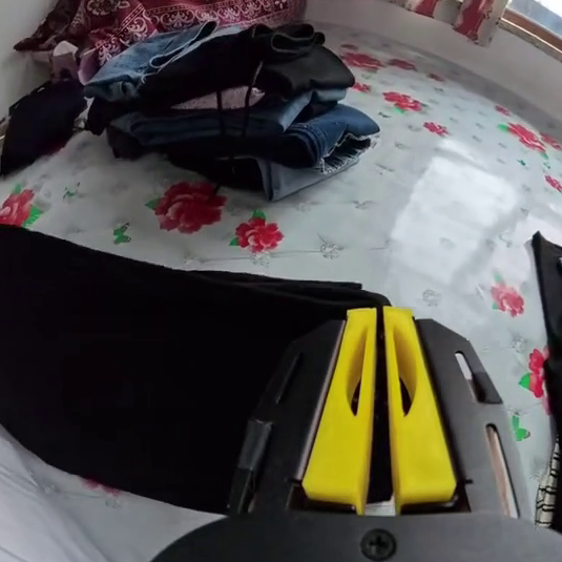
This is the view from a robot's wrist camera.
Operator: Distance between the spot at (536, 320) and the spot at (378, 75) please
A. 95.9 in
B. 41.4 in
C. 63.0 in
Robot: B
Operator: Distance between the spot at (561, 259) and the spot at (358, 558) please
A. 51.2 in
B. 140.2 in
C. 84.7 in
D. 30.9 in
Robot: D
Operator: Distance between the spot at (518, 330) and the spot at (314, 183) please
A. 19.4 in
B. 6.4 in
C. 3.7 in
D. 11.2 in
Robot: A
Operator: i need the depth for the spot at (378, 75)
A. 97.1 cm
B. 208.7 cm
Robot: A
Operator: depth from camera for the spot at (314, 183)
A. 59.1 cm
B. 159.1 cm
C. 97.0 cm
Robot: A
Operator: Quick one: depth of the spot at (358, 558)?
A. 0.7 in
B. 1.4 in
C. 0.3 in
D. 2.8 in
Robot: B
